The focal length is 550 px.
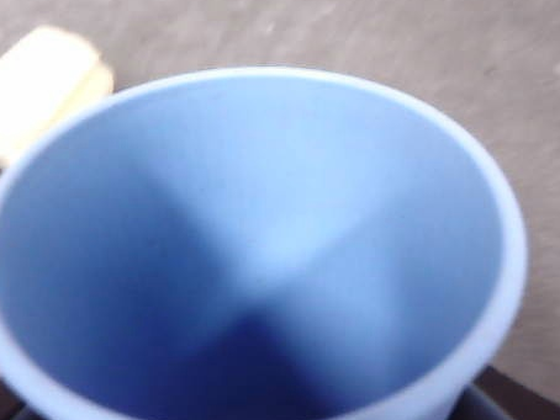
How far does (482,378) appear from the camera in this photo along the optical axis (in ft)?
0.303

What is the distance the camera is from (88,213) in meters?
0.102

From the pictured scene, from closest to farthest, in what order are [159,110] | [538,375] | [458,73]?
1. [159,110]
2. [538,375]
3. [458,73]

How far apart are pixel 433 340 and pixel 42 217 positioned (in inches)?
2.73

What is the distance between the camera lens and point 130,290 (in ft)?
0.383

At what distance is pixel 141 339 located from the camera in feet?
0.402

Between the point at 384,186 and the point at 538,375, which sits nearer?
the point at 384,186

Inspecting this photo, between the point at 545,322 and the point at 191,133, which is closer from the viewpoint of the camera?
the point at 191,133

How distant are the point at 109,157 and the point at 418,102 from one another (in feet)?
0.186

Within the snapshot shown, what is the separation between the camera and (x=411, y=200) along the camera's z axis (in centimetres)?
10.2

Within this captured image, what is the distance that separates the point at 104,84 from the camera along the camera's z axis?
1.003ft

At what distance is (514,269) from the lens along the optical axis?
0.233 feet

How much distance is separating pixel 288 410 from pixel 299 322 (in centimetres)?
3.2

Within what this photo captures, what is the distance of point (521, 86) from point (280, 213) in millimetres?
229

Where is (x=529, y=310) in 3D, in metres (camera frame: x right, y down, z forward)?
(0.093, 0.038, 0.213)

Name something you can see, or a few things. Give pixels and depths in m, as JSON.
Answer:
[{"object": "empty cup", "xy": [248, 276], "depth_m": 0.135}, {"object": "cup brush", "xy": [12, 116], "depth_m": 0.269}]

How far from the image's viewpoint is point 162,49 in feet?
1.229

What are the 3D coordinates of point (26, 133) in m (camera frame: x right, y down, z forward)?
(-0.125, -0.038, 0.272)
